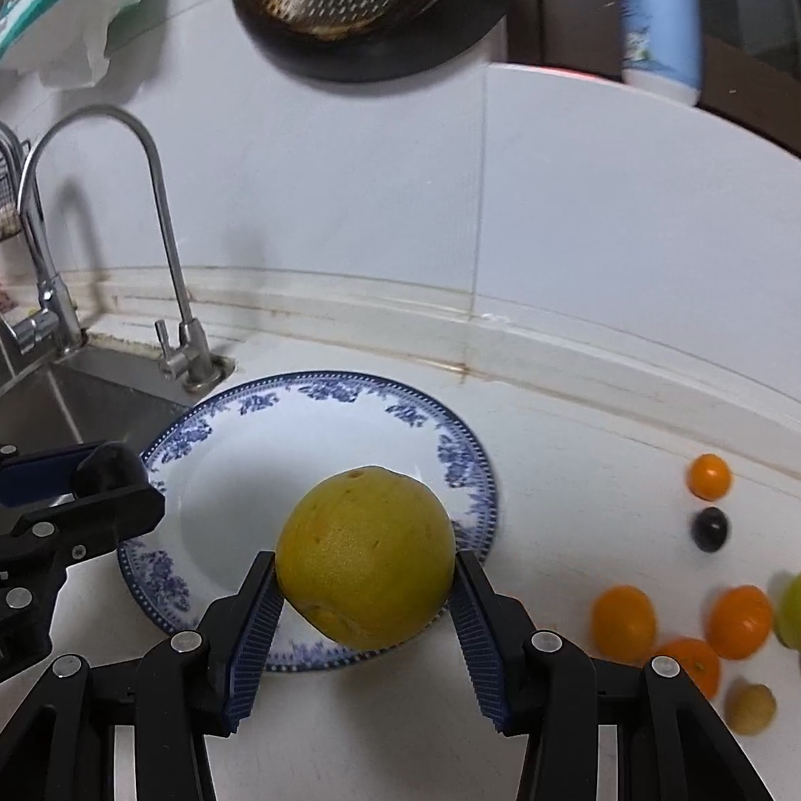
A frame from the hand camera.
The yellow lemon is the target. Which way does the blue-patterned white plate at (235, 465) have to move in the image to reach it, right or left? Right
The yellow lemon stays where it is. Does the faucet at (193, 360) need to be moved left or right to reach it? Right
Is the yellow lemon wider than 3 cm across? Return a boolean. True
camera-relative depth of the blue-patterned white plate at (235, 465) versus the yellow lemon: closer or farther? Farther
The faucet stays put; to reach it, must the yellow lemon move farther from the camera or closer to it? Farther
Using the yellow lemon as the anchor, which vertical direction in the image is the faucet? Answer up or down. Up
